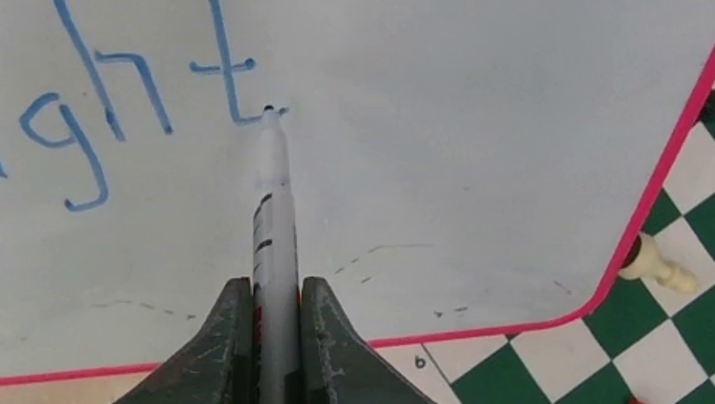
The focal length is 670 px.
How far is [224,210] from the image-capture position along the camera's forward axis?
0.241 metres

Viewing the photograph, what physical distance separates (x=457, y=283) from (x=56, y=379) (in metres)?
0.189

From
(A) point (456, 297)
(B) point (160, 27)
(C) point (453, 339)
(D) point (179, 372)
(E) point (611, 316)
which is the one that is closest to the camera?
(D) point (179, 372)

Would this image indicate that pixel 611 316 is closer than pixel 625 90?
No

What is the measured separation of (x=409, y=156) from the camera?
235 millimetres

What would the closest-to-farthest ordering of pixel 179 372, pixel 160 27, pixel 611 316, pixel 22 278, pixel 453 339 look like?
pixel 179 372, pixel 160 27, pixel 22 278, pixel 453 339, pixel 611 316

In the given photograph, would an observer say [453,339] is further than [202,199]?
Yes

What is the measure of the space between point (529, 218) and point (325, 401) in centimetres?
20.3

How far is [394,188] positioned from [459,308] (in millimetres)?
86

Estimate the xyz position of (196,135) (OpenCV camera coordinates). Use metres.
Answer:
(-0.052, -0.021, 0.215)

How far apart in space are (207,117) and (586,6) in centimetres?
11.9

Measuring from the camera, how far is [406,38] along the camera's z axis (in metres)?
0.200

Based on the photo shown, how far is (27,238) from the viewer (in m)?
0.236

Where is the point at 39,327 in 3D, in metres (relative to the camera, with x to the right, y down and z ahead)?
(-0.134, 0.053, 0.273)

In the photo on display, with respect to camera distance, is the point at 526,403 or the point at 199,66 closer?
the point at 199,66

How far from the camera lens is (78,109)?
0.200 metres

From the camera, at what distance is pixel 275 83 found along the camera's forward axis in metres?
0.205

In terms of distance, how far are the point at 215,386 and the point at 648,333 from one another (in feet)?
1.040

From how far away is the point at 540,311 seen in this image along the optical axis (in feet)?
1.044

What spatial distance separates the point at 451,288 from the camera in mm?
295

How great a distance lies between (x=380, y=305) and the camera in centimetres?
29.6

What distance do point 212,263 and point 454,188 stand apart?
97 mm

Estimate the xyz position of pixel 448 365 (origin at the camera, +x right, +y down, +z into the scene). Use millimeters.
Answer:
(44, 81, 338)
